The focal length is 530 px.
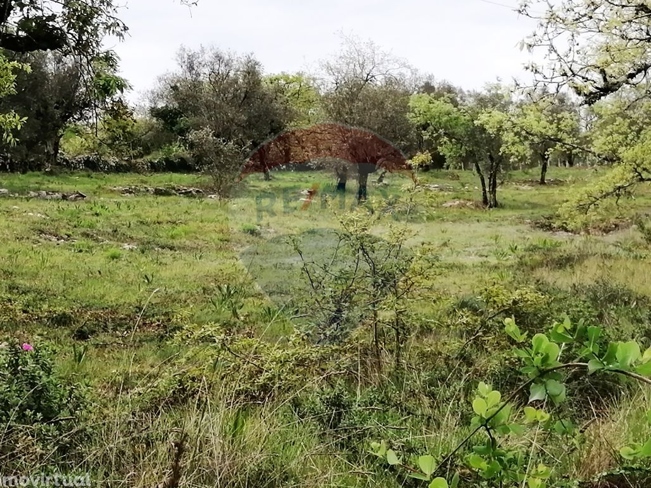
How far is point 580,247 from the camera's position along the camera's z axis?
13.5 meters

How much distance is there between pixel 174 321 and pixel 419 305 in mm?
3089

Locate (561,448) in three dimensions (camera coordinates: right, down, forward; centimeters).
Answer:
(125, 108, 277)

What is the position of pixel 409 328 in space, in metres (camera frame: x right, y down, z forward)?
(0.74, 0.74, 4.63)

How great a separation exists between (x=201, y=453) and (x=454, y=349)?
250 cm

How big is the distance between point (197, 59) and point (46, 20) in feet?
101

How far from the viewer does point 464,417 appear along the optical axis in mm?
3366

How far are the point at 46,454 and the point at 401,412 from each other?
196 centimetres

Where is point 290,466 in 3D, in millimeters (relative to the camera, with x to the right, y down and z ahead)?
(-165, 1043, 2458)

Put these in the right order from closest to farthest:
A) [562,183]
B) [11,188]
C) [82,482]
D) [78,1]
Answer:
[82,482], [78,1], [11,188], [562,183]

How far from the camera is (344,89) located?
25194 millimetres

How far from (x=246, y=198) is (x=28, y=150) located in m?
11.9

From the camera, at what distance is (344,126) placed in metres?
23.4

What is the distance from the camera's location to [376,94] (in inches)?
974

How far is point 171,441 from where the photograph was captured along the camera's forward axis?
2.35 meters

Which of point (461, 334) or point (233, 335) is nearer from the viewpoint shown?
point (233, 335)

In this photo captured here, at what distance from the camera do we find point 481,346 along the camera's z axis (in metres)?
4.65

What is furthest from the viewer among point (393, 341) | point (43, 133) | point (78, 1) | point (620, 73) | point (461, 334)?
point (43, 133)

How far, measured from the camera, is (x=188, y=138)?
2937 cm

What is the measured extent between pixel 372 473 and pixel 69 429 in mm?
1492

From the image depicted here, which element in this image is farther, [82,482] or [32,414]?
[32,414]

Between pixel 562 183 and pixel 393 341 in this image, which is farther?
pixel 562 183

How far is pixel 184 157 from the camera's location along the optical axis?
111 feet
